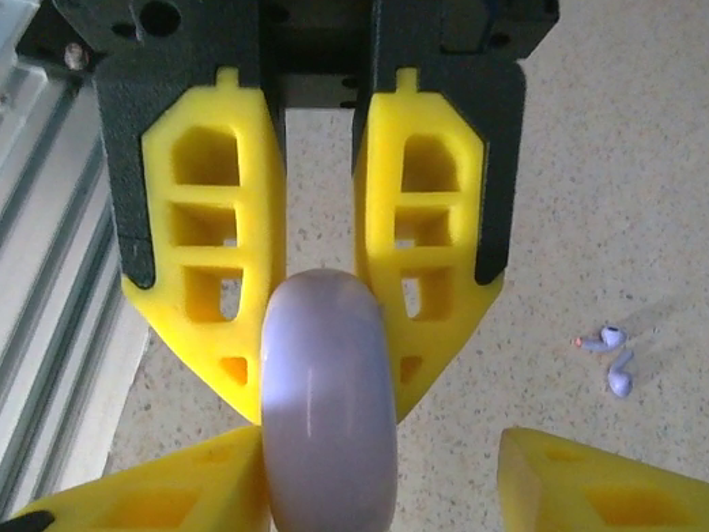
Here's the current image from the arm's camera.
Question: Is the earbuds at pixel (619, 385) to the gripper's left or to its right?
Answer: Right

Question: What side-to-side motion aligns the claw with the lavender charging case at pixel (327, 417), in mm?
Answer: 9 mm left

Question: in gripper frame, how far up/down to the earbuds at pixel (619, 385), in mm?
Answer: 143 mm down

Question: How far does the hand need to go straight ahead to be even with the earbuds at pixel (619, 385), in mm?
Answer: About 191 mm

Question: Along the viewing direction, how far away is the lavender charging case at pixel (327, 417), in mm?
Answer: About 76 mm

